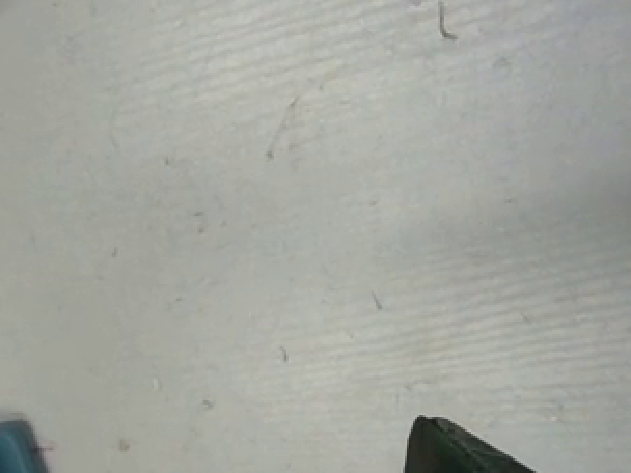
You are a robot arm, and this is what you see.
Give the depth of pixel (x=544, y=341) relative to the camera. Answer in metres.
I'd estimate 0.281 metres.

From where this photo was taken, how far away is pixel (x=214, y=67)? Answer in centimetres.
It's roughly 29.4 centimetres from the lens.

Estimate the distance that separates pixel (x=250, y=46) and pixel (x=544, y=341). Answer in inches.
Best guess: 5.0 inches.

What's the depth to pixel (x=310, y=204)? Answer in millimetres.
That's 295 millimetres.

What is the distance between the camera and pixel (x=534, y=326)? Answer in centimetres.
28.1 centimetres, roughly.

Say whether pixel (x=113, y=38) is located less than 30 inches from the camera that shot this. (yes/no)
Yes.

